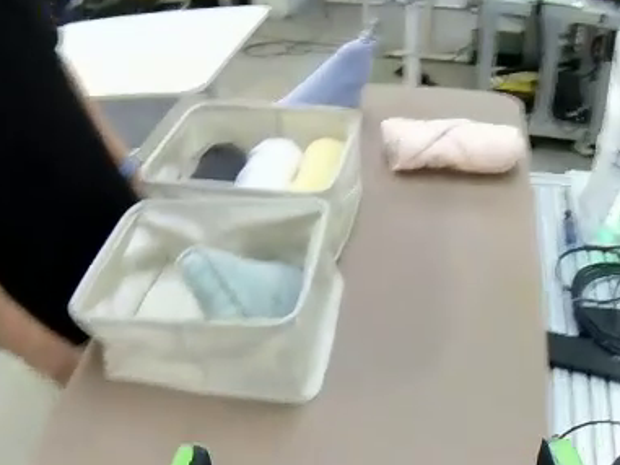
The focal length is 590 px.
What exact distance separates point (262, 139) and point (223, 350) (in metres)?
0.45

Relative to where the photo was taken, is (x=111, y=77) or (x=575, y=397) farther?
(x=111, y=77)

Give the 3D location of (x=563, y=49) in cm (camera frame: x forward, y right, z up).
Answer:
(271.5, 126.3, 96.2)

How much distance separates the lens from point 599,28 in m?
2.50

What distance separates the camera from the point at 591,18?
2214mm

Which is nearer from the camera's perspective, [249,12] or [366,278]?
[366,278]

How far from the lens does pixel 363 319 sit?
0.75 metres

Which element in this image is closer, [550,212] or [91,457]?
[91,457]

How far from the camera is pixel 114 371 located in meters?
0.71

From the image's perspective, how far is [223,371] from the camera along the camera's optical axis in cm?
64.9

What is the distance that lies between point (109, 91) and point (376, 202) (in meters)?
0.81

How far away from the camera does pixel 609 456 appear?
0.71m

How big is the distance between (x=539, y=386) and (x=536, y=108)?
7.436 feet

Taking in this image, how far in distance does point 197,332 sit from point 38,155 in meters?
0.38

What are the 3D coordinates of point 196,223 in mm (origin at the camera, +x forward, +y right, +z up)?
(782, -153, 14)

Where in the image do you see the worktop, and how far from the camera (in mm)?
(397, 391), 663 mm

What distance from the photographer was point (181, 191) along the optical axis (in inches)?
31.13

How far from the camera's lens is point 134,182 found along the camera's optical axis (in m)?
0.96
